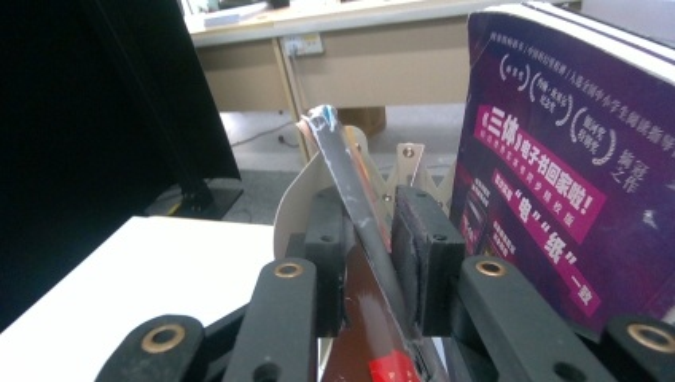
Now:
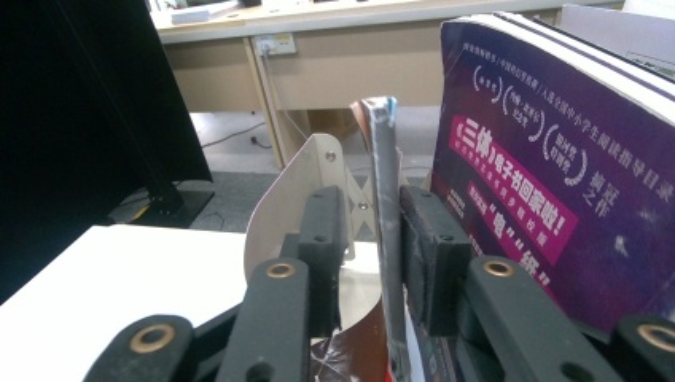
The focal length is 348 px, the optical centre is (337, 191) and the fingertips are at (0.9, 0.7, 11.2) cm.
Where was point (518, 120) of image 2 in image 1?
[545, 106]
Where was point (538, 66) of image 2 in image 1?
[567, 51]
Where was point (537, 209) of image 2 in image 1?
[564, 191]
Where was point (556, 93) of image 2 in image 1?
[585, 76]
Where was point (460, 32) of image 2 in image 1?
[488, 22]
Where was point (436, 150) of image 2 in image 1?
[461, 140]
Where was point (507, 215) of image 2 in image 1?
[532, 199]
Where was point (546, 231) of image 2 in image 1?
[573, 211]
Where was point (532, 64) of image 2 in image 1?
[560, 50]
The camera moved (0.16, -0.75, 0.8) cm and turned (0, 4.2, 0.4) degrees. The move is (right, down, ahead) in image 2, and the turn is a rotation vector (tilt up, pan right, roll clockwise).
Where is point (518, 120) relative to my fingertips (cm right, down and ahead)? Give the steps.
Same point in image 1: (545, 106)
Lens distortion: small
Corrected for the turn = (545, 106) rotated by (0, -4.2, -0.4) degrees = (511, 108)
Parallax in y = 108 - 120 = -12 px
Pixels from centre = 108 - 191 = -83 px
Depth = (focal length · move down - pixels from centre · move ahead) / parallax = (348 · (-0.75) - (-83) · 0.8) / (-12) = (-261 - (-66.4)) / (-12) = -194.6 / (-12) = 16.2 cm
Right of the camera = (x - centre x) · depth / focal length = (518 - 337) · 16.2 / 348 = 8.4 cm
Down from the camera = (y - centre y) · depth / focal length = (120 - 191) · 16.2 / 348 = -3.3 cm
Offset = (right, down, depth) - fingertips = (8.4, -3.3, 16.2) - (0.9, 0.7, 11.2) = (7.5, -4.0, 5.0) cm
Between the fingers? no
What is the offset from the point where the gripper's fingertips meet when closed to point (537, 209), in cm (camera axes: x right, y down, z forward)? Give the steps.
Same point in image 1: (564, 191)
Lens distortion: small
Corrected for the turn = (564, 191) rotated by (0, -4.2, -0.4) degrees = (529, 190)
Parallax in y = 190 - 209 = -19 px
Pixels from centre = 190 - 191 = -1 px
Depth = (focal length · move down - pixels from centre · move ahead) / parallax = (348 · (-0.75) - (-1) · 0.8) / (-19) = (-261 - (-0.8)) / (-19) = -260.2 / (-19) = 13.7 cm
Right of the camera = (x - centre x) · depth / focal length = (537 - 337) · 13.7 / 348 = 7.9 cm
Down from the camera = (y - centre y) · depth / focal length = (209 - 191) · 13.7 / 348 = 0.7 cm
Offset = (right, down, depth) - fingertips = (7.9, 0.7, 13.7) - (0.9, 0.7, 11.2) = (7.0, 0.0, 2.5) cm
Between the fingers? no
